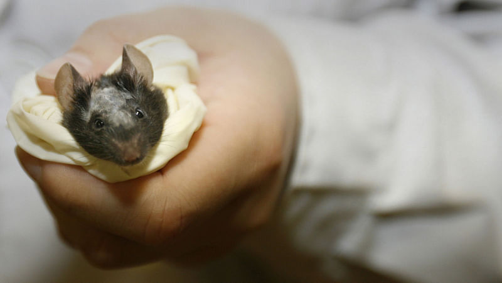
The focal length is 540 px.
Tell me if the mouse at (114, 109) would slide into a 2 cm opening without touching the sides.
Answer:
No
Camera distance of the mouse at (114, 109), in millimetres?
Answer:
~145 mm
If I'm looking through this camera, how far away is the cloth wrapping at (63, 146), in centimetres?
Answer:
~14.3 cm
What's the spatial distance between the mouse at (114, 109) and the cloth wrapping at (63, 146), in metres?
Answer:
~0.017 m
